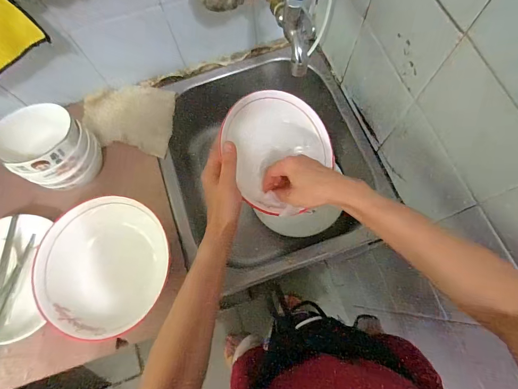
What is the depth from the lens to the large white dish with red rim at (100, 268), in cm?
41.9
